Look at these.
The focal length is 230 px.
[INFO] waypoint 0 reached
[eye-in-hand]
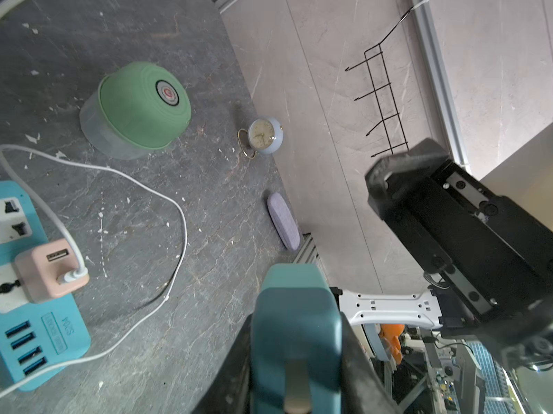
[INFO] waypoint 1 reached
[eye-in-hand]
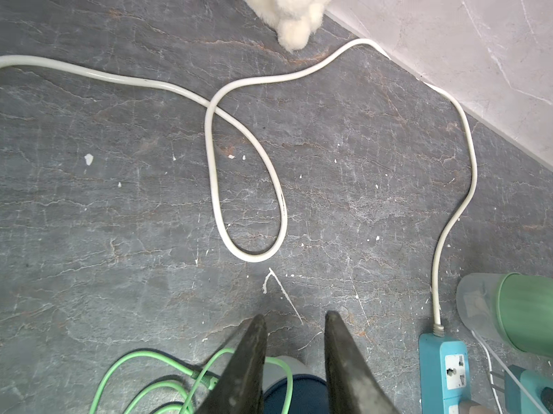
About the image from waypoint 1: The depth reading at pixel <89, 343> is 211 millimetres.
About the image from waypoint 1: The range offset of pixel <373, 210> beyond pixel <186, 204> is 63 millimetres.
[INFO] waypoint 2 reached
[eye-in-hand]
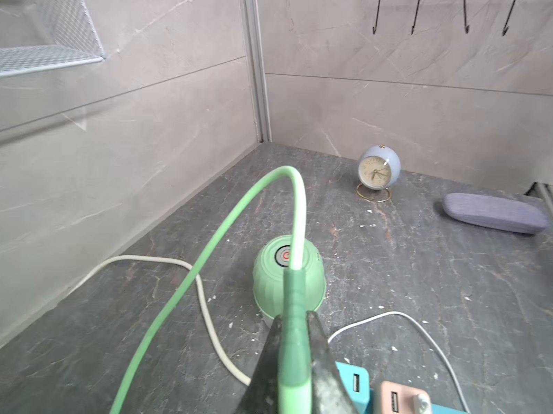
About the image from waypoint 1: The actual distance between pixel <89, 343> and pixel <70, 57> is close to 254 millimetres.
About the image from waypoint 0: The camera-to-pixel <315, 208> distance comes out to 772 millimetres.
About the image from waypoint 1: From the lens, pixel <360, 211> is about 307 millimetres away.
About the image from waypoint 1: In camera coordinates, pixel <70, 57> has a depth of 245 millimetres.
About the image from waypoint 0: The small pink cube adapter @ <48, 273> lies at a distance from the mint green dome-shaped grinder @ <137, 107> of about 160 millimetres.
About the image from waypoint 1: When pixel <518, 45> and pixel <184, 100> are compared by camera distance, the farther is pixel <518, 45>.
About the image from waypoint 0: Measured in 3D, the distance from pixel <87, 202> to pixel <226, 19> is 677 millimetres.
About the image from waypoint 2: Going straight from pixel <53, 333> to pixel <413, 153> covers 770 millimetres.
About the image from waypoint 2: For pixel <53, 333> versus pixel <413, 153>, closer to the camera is pixel <53, 333>.
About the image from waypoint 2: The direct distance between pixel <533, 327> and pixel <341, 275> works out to 247 millimetres.
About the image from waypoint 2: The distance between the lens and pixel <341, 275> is 365 millimetres.
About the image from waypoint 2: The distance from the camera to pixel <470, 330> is 284 millimetres.
